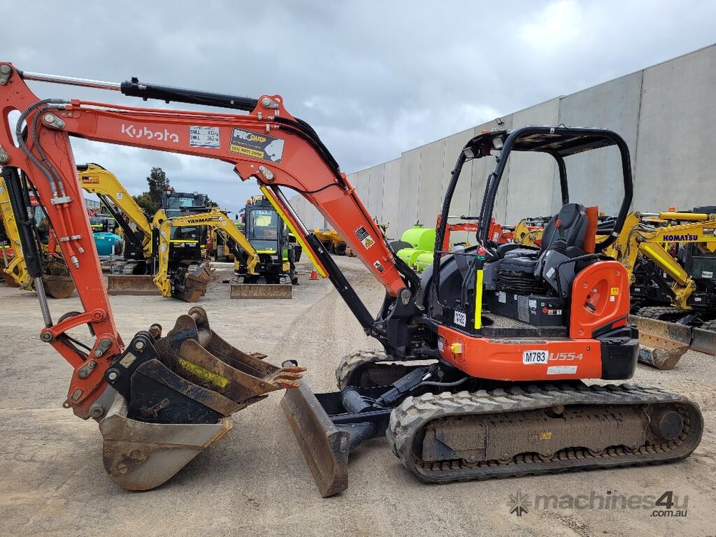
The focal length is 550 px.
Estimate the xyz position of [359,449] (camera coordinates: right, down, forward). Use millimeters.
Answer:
(15, 1605, 4820)

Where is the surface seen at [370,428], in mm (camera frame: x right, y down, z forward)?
(103, 1355, 4602)

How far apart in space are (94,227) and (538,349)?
26.2 meters

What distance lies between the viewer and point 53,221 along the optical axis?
4.23 metres

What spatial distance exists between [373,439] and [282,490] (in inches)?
49.1

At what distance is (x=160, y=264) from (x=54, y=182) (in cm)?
1044

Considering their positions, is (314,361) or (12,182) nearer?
(12,182)

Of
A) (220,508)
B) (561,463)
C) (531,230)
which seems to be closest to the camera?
(220,508)

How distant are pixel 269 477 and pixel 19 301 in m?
11.4

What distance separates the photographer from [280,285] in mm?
15258

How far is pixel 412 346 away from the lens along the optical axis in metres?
5.22

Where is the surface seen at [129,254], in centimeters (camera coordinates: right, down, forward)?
(-724, -43, 1730)

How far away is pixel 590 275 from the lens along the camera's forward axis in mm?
4492

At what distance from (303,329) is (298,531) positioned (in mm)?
6980

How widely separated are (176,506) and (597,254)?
151 inches

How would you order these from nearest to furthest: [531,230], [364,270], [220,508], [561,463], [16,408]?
[220,508] < [561,463] < [16,408] < [531,230] < [364,270]

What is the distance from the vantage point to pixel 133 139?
4.34 m

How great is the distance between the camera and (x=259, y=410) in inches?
225

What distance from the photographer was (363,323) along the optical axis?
517 cm

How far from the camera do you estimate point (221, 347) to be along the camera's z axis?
505 centimetres

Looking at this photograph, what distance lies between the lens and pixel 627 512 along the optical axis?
3842mm

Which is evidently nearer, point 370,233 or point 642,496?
point 642,496

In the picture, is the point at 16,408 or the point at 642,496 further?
the point at 16,408
